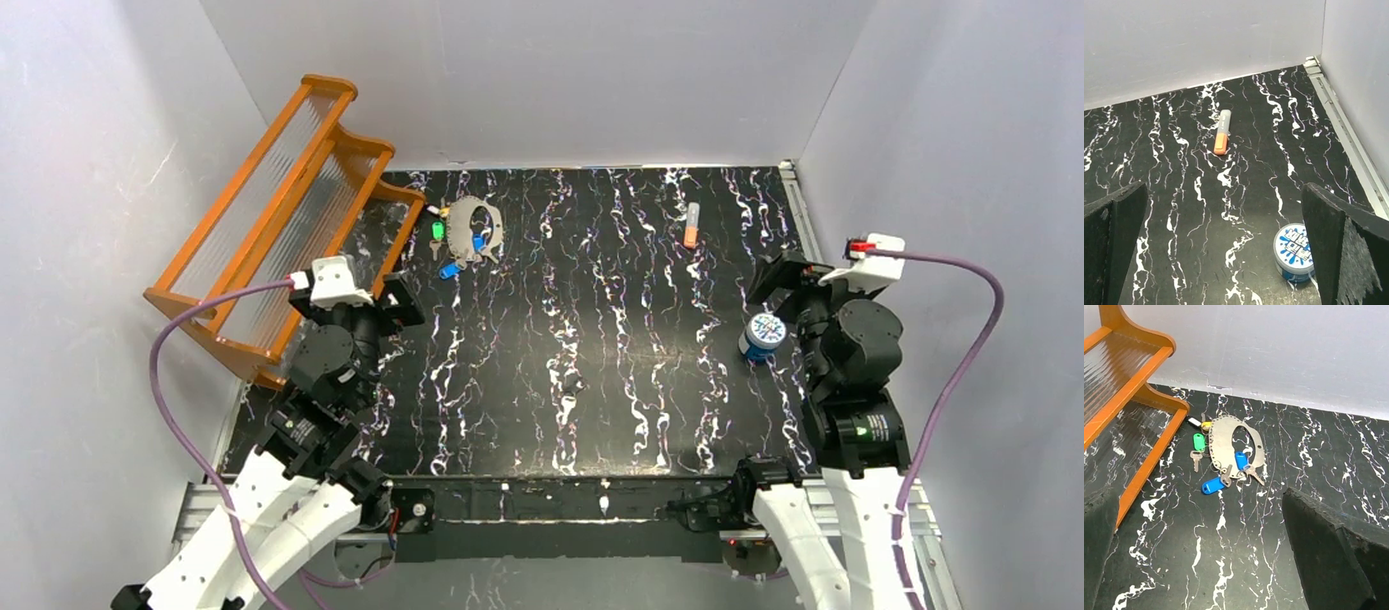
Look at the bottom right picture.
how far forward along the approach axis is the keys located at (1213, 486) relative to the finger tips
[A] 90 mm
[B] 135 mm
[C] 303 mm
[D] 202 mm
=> [D] 202 mm
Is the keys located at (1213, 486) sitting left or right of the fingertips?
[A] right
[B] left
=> [A] right
